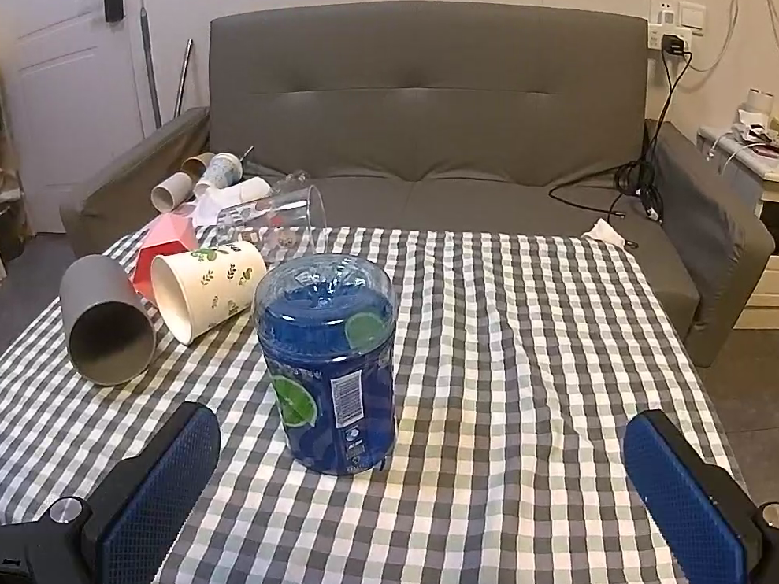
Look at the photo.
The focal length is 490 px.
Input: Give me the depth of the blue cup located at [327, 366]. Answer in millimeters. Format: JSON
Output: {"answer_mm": 213}
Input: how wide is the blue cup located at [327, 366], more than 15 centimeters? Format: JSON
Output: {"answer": false}
